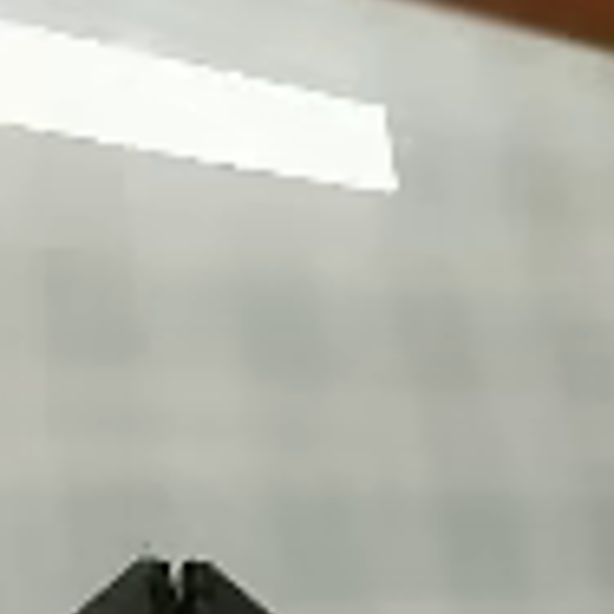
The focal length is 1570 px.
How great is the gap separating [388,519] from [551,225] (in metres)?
0.176

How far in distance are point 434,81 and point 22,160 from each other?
0.209 m

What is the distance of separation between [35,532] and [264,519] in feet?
0.279

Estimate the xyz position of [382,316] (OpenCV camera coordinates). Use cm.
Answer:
(2.8, 0.4, 58.4)

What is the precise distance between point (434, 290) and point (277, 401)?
0.322 ft

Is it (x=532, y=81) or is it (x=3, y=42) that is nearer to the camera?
(x=3, y=42)

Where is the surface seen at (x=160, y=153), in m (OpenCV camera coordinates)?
(-0.051, -0.054, 0.549)

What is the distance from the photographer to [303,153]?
23.28 inches

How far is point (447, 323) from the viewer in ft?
1.979

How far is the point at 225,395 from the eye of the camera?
525 mm

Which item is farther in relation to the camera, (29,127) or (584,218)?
(584,218)

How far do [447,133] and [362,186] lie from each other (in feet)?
0.198

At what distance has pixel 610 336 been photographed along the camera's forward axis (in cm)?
65.9

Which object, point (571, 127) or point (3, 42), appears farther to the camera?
point (571, 127)

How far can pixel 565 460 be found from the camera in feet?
2.009

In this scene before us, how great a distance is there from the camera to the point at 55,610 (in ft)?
1.500

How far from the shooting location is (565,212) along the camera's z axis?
674mm

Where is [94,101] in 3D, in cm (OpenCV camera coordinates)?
(-7.3, -7.1, 53.8)

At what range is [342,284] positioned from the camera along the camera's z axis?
578 millimetres

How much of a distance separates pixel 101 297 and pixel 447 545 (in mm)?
154

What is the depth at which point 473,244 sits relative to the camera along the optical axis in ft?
2.066
